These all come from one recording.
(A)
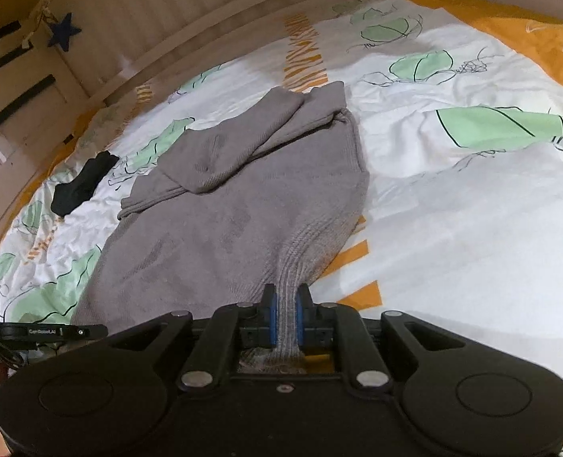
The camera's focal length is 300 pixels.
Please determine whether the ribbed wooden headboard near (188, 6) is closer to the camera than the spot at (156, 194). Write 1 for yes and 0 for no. 0
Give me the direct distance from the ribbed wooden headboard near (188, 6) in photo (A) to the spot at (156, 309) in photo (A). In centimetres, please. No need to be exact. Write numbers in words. one hundred forty-eight centimetres
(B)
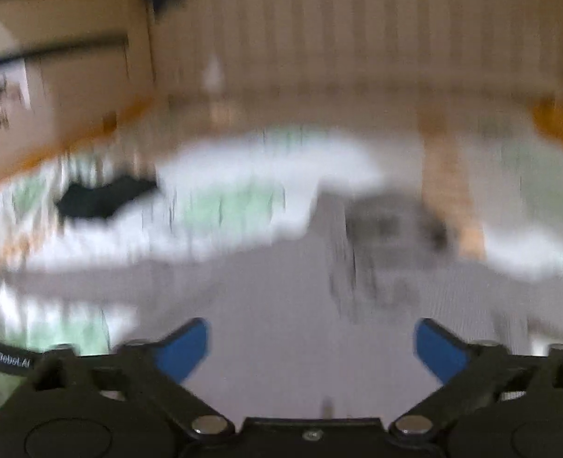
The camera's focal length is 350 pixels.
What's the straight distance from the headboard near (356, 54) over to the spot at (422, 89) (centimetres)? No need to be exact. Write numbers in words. thirty centimetres
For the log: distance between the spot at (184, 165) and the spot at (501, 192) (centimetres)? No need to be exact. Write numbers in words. eighty-seven centimetres
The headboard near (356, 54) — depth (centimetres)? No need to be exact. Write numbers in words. one hundred twenty-four centimetres
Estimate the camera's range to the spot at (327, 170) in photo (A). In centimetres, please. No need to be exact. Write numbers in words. thirty-one centimetres
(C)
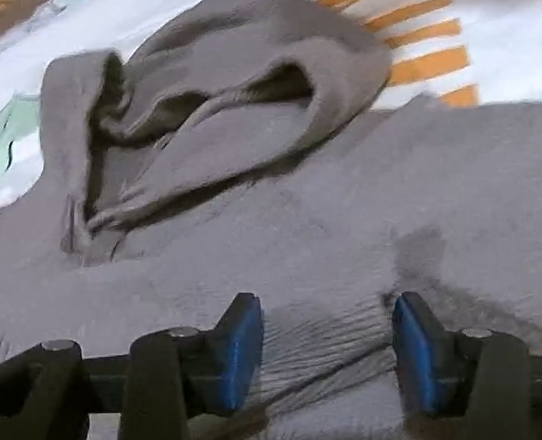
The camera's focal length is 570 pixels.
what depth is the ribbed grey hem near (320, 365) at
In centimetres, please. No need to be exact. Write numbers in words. fourteen centimetres
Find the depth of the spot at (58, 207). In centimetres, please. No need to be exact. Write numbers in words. thirty-one centimetres
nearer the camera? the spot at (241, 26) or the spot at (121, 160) the spot at (121, 160)
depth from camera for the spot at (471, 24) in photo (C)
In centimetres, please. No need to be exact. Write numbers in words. twenty-seven centimetres
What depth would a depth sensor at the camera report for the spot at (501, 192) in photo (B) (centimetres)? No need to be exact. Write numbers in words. sixty centimetres
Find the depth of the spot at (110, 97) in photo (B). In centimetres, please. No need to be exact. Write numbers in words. one hundred thirty-six centimetres
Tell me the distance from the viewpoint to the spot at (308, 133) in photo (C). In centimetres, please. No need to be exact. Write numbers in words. twenty-four centimetres
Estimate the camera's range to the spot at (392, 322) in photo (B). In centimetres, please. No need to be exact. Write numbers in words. thirty-four centimetres
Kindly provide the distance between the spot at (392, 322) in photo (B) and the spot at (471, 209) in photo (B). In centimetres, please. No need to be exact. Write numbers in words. thirty-four centimetres
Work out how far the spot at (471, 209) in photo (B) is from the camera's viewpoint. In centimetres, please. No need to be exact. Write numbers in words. fifty-six centimetres
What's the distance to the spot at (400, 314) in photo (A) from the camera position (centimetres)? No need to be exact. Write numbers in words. nine centimetres
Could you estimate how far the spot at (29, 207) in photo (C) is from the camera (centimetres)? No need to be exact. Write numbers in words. thirty-three centimetres
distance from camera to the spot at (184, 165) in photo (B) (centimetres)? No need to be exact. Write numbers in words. one hundred three centimetres
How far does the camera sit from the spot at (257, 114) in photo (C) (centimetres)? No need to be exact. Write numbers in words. twenty-seven centimetres
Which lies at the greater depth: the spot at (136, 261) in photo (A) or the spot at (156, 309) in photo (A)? the spot at (136, 261) in photo (A)
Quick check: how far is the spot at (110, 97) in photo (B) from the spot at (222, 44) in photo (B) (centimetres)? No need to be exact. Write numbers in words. fifty-six centimetres
